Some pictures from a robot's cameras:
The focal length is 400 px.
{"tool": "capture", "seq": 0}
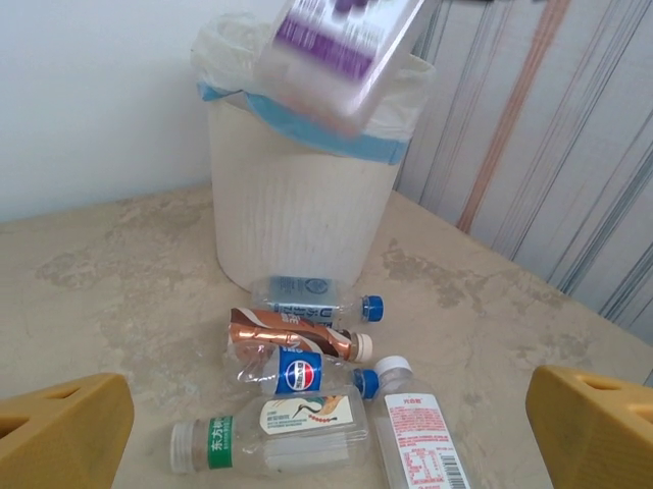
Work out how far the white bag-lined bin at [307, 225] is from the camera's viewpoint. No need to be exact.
Maybe 45 cm.
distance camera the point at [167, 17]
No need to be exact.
Its depth is about 58 cm.
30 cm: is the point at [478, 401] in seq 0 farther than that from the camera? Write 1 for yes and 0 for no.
1
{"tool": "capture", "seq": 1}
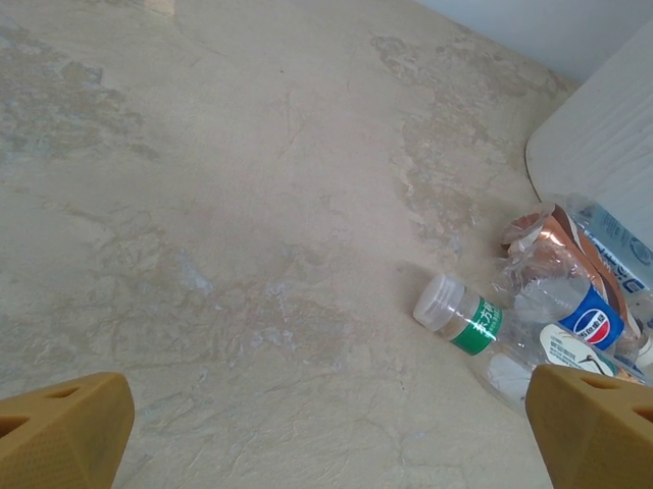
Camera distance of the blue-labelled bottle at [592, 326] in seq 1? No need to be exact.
29 cm from the camera.
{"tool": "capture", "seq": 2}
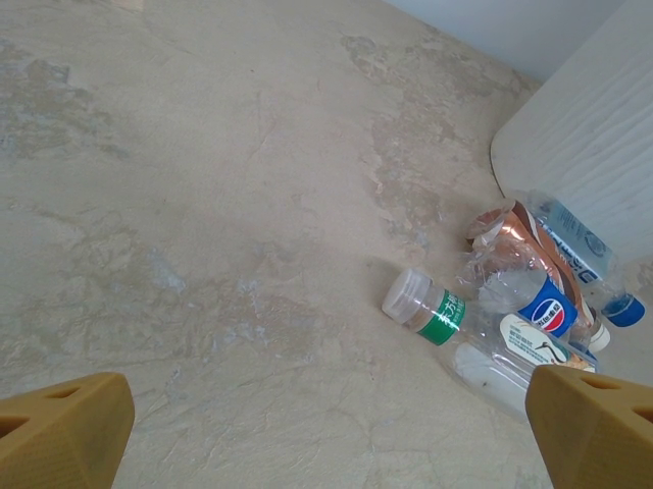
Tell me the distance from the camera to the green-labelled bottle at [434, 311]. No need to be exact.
I'd say 28 cm.
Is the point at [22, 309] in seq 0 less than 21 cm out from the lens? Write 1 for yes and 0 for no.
0
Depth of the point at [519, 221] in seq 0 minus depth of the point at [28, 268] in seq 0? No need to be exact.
24 cm farther.
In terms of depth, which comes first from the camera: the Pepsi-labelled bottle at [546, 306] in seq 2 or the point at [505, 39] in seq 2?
Should be the Pepsi-labelled bottle at [546, 306] in seq 2.
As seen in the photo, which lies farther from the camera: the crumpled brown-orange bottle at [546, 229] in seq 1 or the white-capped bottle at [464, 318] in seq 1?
The crumpled brown-orange bottle is deeper.
